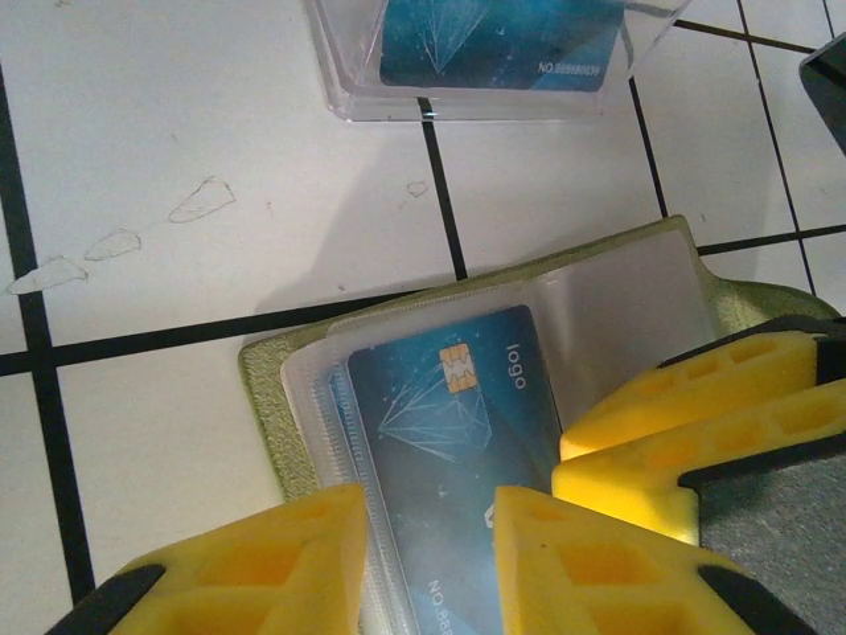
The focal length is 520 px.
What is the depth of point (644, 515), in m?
0.096
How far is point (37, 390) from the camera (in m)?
0.098
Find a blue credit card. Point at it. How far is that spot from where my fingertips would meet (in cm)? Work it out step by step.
Where the fingertips would meet: at (428, 511), depth: about 9.4 cm
Blue credit card: at (456, 409), depth: about 12.7 cm
Forward = object depth - fingertip depth = 12.7 - 9.4 = 3.3 cm
Right of the fingertips: about 0.7 cm
Down from the fingertips: about -1.3 cm
Distance = sqrt(forward^2 + right^2 + down^2) = sqrt(3.3^2 + 0.7^2 + (-1.3)^2) = 3.6 cm
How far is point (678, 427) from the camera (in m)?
0.107
